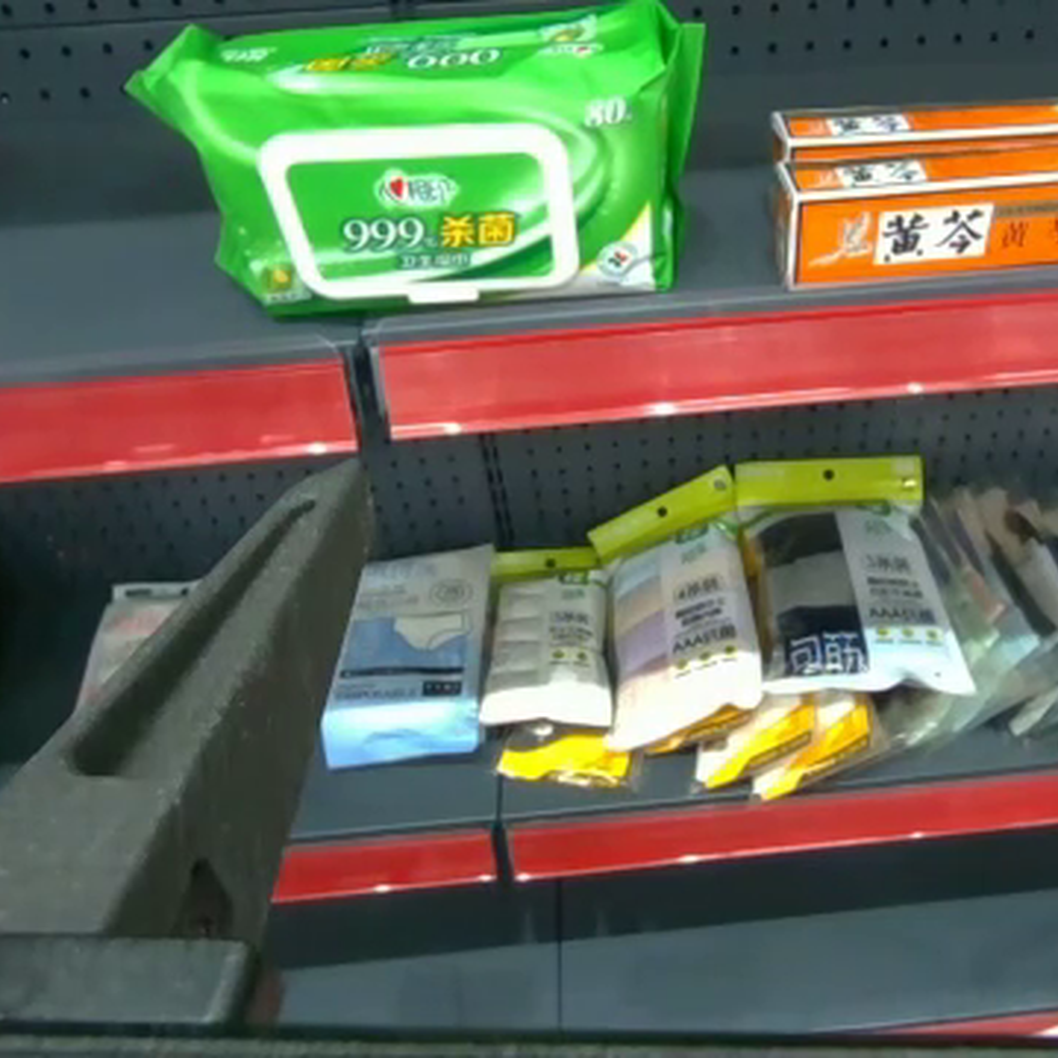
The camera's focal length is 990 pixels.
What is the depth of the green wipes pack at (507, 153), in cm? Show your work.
Actual size ≈ 18.4 cm
Edge pixels: (206, 172), (687, 143)
Apparent size = sqrt((687 - 206)^2 + (172 - 143)^2) = 482 px
Distance = focal length * actual size / apparent size = 990 * 18.4 / 482 = 37.8 cm
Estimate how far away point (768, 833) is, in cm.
71.1
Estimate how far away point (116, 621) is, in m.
0.815
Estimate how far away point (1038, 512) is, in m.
0.863
